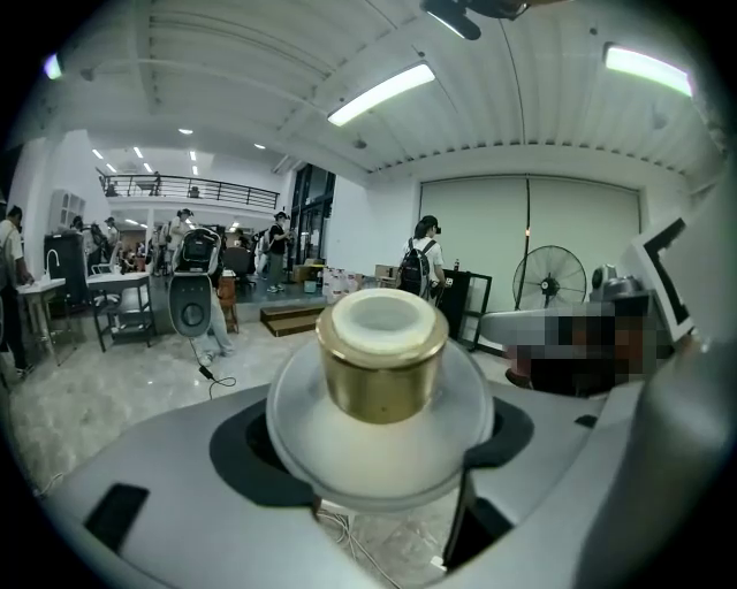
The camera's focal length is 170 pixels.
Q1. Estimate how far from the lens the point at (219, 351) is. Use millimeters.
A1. 1380 mm

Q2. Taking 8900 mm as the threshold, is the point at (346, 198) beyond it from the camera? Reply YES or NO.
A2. NO

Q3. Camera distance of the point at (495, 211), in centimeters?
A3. 203.6 cm

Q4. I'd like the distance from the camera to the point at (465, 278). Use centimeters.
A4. 194.0 cm

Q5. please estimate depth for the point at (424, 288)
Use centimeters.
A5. 153.3 cm

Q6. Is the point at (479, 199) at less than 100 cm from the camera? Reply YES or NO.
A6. NO

